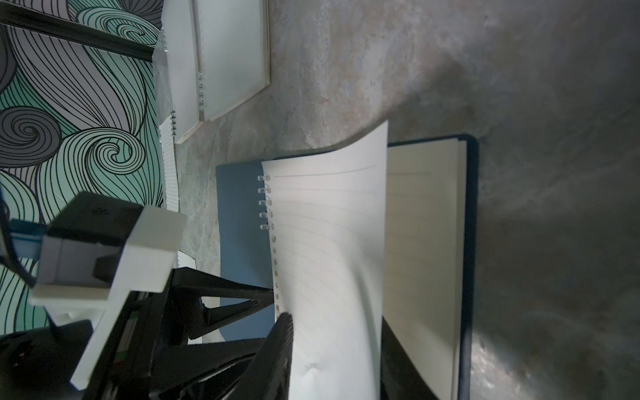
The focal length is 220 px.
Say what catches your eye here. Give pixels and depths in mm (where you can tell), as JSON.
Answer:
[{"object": "following page", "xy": [419, 242], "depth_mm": 110}, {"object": "top lined page", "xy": [329, 225]}]

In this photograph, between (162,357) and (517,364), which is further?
(162,357)

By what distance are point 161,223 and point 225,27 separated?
216mm

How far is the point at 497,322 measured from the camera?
0.09m

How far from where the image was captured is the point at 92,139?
0.57 metres

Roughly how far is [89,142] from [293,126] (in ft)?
2.27

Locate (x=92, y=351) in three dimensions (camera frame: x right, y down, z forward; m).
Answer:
(-0.120, 0.074, 0.116)

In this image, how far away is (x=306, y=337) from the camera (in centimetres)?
17.1

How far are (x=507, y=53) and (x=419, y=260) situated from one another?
0.09 m

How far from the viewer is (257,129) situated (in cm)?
20.9

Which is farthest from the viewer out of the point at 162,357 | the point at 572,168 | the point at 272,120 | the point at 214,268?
the point at 214,268

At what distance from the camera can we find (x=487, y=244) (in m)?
0.09

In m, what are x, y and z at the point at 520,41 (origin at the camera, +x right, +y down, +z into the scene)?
(0.070, -0.052, 0.080)

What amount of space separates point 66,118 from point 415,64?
790mm

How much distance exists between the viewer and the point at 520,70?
8.0 cm

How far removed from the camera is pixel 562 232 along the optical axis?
7.6cm

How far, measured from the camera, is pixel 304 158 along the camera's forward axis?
0.527ft

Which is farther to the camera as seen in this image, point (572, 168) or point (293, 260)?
point (293, 260)
